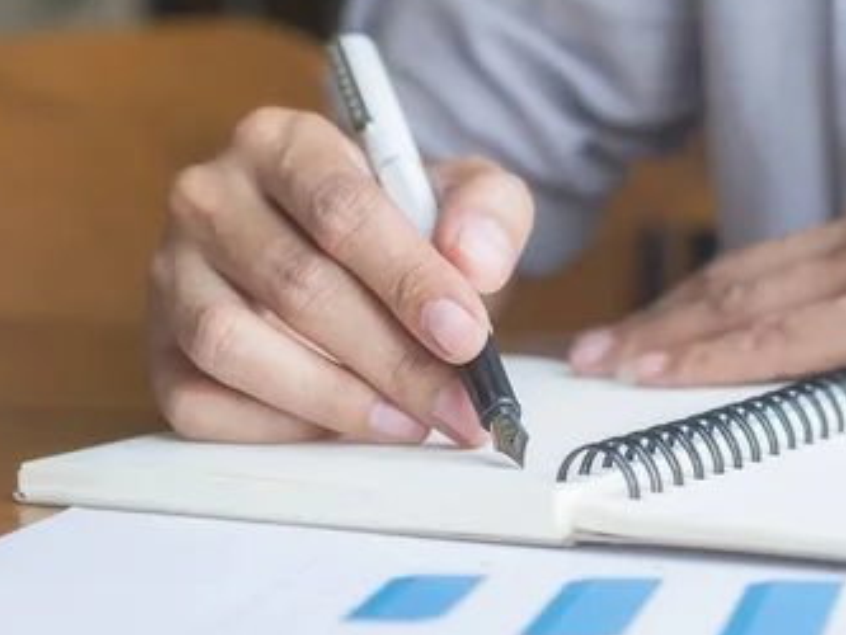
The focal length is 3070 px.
**Question:** From this vantage point, how far off is the white pen at 423,212? In inches, please. Just the number.
**Answer:** 30.8

**Question:** Let me know the depth of the spiral binding. In inches, please. Just the number.
**Answer:** 28.1

